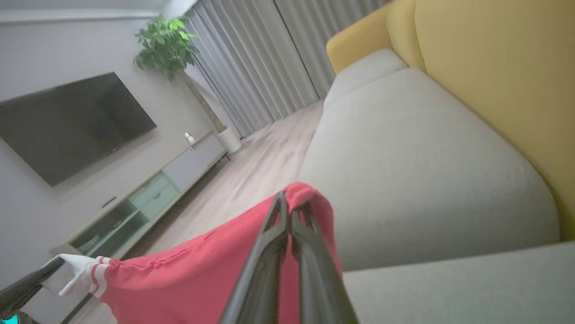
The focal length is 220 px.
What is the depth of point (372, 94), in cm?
106.1
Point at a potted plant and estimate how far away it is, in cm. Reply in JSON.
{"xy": [165, 42], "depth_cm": 275.4}
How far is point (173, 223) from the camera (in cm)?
227.1
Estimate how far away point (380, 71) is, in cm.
137.6
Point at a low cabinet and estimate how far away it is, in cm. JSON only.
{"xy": [148, 198], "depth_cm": 209.9}
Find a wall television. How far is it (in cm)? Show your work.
Location: (72, 126)
Opposite edges: (52, 87), (95, 161)
Span in the image = sqrt((95 - 52)**2 + (161 - 87)**2) = 86 px
Physical span ~ 73.1 cm
Depth = focal length * physical span / span in the image = 220 * 73.1 / 86 = 187.0 cm
